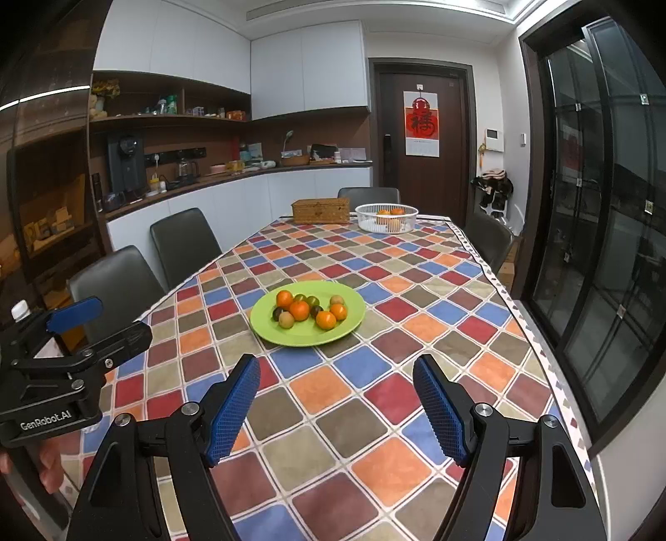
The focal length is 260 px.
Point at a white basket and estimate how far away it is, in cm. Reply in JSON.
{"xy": [373, 222], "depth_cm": 96.2}
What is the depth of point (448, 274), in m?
0.64
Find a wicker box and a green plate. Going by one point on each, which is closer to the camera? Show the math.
Wicker box: at (308, 211), depth ≈ 110.7 cm
Green plate: at (304, 335), depth ≈ 44.0 cm
Comparison: 44.0 < 110.7
Closer: green plate
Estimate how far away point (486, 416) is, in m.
0.07
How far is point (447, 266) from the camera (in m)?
0.67
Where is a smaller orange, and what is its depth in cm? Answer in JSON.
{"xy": [338, 311], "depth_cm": 46.1}
